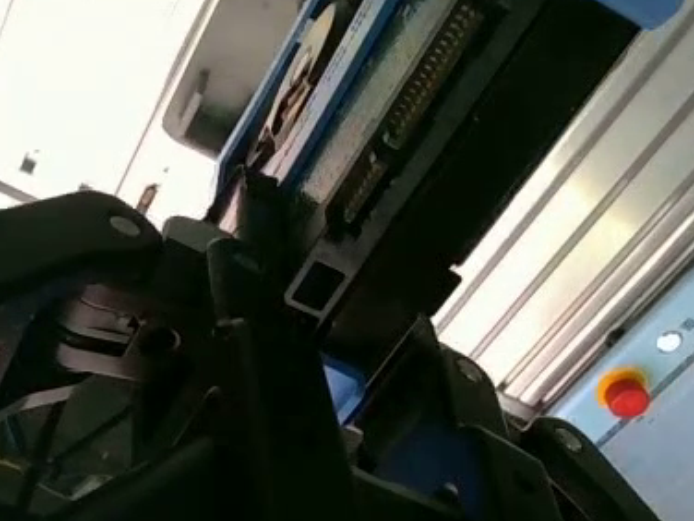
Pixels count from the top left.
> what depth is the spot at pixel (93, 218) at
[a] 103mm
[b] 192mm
a
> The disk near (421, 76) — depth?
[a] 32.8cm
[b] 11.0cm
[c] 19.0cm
b
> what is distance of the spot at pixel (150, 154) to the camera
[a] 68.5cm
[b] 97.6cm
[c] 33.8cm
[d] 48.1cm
d
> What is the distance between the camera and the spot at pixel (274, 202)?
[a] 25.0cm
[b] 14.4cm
b
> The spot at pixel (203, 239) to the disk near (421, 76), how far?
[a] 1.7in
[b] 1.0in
a
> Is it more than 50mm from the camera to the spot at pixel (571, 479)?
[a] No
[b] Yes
b
